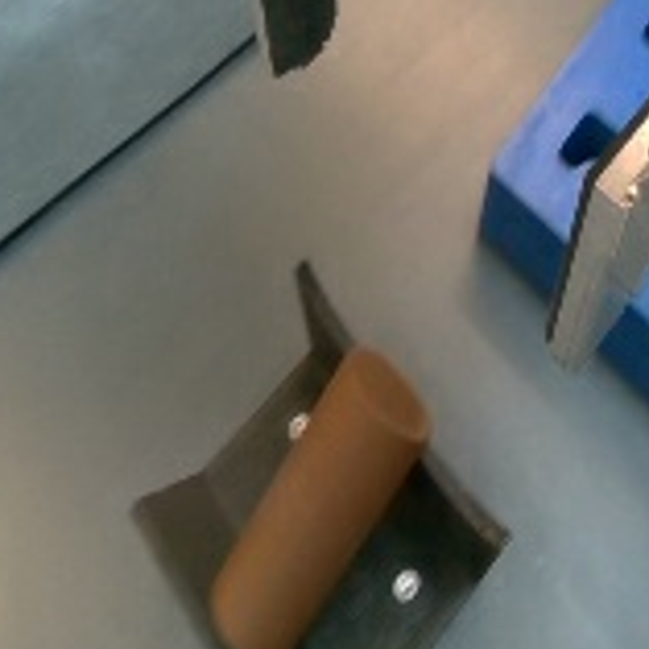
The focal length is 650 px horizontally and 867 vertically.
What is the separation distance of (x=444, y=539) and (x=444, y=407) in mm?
53

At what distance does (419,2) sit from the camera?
41.3 cm

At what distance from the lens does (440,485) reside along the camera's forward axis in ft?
0.847

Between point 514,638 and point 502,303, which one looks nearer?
point 514,638

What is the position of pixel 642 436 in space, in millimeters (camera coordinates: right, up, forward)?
(162, -43, 315)

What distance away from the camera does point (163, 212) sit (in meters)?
0.379

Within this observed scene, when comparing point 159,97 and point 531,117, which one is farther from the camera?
point 159,97

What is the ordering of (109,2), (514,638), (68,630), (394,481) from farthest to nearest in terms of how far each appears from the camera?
1. (109,2)
2. (68,630)
3. (514,638)
4. (394,481)

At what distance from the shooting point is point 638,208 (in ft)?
0.332

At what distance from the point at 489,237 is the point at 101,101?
0.753 ft

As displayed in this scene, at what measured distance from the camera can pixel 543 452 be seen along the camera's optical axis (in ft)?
1.040

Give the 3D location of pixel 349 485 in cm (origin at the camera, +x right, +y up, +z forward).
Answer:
(1.0, -4.4, 23.9)

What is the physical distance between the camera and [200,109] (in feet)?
1.311

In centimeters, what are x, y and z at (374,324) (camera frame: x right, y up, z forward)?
(2.7, 0.0, 34.7)

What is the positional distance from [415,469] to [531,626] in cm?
8.2

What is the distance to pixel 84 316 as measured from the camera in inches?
14.29

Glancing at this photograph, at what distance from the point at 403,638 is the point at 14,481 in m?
0.200

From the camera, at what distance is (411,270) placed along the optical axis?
1.164 feet

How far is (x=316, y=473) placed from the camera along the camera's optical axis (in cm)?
24.4

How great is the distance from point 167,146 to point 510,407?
0.230 m

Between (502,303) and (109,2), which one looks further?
(109,2)

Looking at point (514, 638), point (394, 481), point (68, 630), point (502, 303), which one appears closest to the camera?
point (394, 481)

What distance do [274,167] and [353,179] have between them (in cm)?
4.7
